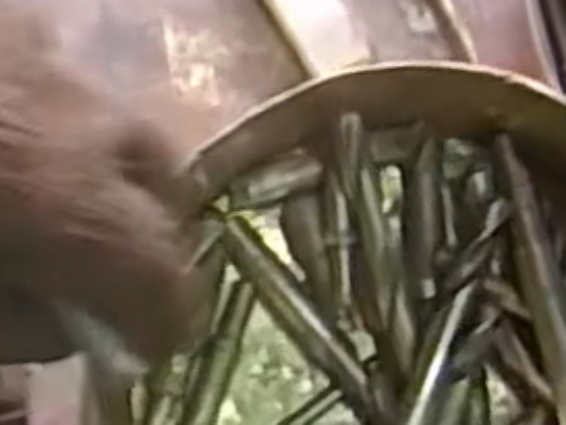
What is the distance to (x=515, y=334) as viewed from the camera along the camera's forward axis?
0.417m

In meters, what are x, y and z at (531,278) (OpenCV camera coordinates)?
(0.083, 0.022, 0.407)

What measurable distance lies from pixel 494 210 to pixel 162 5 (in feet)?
0.512

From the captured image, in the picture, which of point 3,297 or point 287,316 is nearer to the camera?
point 3,297

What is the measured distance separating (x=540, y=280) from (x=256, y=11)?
0.152 m

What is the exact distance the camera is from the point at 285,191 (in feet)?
1.447

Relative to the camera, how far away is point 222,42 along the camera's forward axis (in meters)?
0.468

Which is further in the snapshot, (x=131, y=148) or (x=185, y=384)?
(x=185, y=384)

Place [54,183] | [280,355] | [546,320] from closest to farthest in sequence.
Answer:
[54,183]
[546,320]
[280,355]

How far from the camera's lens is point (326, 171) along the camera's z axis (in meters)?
0.432

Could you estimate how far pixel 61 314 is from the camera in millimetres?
297

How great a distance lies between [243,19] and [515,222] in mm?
133

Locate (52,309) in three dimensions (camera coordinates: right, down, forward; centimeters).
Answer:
(-5.4, 2.3, 29.6)

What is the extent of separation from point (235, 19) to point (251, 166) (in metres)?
0.065

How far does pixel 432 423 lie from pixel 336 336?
0.046 meters

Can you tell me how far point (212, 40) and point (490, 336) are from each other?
15.4cm

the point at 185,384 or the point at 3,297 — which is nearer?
the point at 3,297

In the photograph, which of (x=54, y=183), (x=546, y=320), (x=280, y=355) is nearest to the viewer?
(x=54, y=183)

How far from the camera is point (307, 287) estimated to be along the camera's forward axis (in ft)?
1.431

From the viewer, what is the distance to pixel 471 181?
426 mm

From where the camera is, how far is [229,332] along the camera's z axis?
17.24 inches

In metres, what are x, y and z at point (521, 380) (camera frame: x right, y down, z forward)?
(0.082, 0.058, 0.422)

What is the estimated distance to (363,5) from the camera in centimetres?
47.0
